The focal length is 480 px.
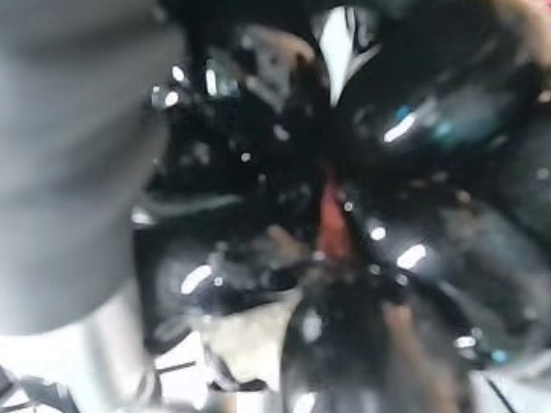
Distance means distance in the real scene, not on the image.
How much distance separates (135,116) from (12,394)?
0.057 meters

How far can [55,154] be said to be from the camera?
0.162 ft

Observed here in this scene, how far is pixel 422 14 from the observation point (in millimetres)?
82

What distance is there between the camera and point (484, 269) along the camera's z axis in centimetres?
7.3

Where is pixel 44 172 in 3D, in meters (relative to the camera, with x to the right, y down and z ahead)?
(-0.025, -0.004, 0.050)

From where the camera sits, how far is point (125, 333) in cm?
7.2

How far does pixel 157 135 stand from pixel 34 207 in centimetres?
1.8

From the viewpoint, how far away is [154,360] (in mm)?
85

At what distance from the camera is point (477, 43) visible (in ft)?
0.255

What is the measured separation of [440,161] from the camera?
0.080 meters

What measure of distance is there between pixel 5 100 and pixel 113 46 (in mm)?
12

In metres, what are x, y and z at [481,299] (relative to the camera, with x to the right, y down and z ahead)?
(0.030, 0.014, 0.074)

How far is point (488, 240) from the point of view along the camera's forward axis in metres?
0.074

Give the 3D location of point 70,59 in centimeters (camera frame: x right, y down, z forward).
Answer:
(-2.0, -1.4, 4.6)

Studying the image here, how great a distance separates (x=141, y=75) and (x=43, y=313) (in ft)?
0.112

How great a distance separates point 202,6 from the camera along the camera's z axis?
7.5 cm

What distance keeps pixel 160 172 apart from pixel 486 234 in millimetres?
52

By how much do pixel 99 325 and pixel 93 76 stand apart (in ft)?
0.120
